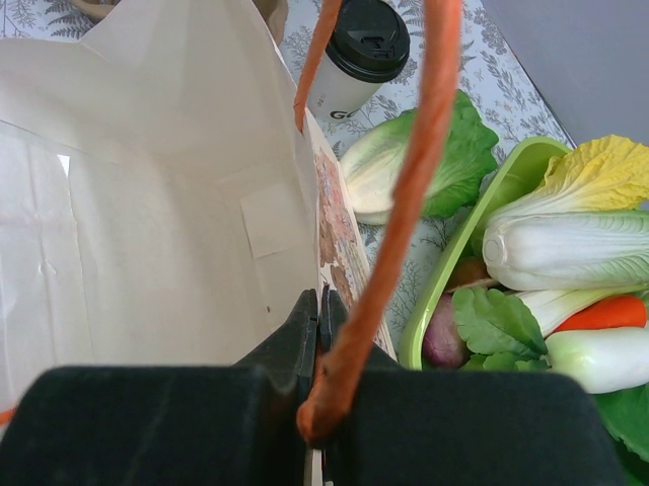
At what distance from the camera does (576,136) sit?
1.976ft

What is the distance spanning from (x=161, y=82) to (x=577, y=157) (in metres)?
0.441

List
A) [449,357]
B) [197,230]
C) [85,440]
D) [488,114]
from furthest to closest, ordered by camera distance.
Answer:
[488,114], [449,357], [197,230], [85,440]

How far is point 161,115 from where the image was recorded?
26.2cm

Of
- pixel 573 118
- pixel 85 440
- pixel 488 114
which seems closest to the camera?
pixel 85 440

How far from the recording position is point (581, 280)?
1.187 ft

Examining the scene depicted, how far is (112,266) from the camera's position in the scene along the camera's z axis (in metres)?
0.272

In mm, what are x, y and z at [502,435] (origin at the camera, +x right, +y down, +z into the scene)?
(14, 15, 30)

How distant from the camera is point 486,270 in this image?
1.274 ft

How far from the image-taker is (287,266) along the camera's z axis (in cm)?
38.6

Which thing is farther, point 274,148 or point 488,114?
point 488,114

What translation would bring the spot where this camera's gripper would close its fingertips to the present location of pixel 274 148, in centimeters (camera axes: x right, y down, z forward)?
(-3.8, -9.7, 16.4)

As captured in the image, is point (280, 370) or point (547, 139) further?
point (547, 139)

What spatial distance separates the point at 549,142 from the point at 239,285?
0.384 metres

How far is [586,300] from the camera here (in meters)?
0.402

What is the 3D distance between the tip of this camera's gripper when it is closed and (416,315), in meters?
0.253

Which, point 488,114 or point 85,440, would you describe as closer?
point 85,440

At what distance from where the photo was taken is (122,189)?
0.287 meters

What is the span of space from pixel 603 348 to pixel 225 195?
0.359m

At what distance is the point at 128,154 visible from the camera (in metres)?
0.285

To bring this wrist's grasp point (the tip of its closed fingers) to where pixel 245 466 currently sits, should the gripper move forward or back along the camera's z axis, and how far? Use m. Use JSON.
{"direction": "back", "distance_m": 0.116}

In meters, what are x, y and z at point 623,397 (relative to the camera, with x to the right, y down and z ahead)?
(0.276, 0.139, 0.364)

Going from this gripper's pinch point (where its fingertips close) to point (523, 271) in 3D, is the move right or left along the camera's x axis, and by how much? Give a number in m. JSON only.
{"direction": "right", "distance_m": 0.174}

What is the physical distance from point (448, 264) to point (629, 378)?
17.8 cm

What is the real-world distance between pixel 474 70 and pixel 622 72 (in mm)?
186

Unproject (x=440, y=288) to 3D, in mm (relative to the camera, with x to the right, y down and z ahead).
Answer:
(107, 37, 367)

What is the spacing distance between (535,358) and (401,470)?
1.219 ft
